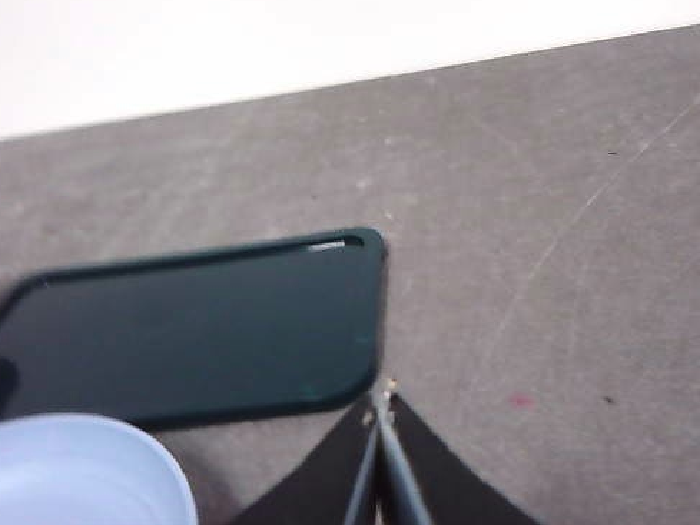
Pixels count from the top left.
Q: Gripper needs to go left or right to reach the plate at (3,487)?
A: Left.
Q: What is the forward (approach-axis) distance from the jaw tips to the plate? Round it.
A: 14 cm.
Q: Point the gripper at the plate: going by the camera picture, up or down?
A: Down.
